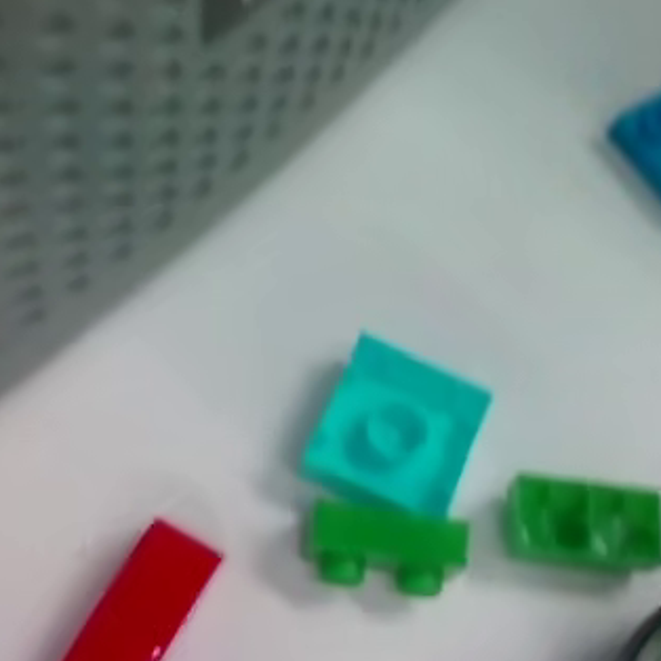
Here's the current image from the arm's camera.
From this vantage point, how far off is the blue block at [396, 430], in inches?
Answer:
I'd say 10.5 in.
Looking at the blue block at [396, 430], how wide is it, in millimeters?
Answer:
roughly 31 mm
